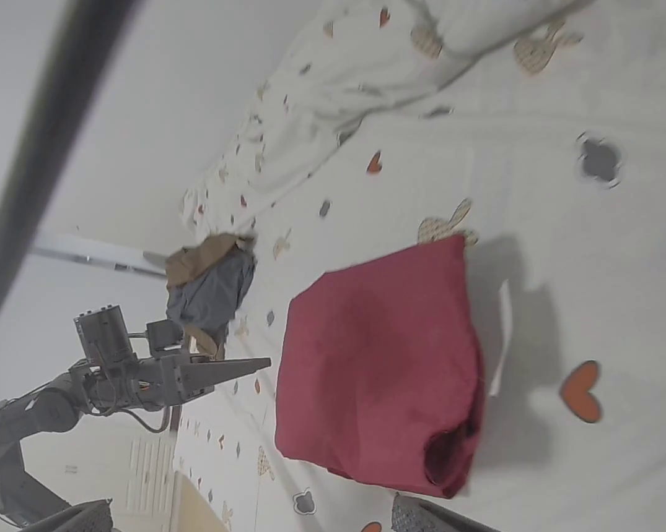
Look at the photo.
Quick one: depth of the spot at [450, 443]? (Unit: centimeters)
I'd estimate 25 cm.

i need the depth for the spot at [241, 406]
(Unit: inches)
Estimated at 28 in.

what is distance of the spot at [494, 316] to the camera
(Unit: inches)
Roughly 12 in.

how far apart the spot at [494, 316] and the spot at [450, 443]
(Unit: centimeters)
Best guess: 12 cm.

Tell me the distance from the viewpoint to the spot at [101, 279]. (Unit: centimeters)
Maybe 316 cm.

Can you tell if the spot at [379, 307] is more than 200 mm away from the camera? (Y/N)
Y

